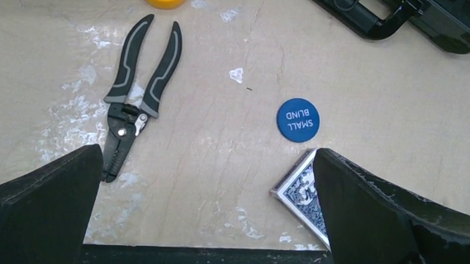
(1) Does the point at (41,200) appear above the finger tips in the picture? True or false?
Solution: false
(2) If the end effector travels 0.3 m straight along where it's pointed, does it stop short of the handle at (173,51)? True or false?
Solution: false
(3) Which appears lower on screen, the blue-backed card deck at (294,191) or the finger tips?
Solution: the blue-backed card deck at (294,191)
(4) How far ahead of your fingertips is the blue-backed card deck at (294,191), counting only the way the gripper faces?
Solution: approximately 0.087 m
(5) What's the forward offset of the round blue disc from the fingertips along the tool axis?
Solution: approximately 0.163 m
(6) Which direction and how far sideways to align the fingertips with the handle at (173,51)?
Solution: 0.047 m left
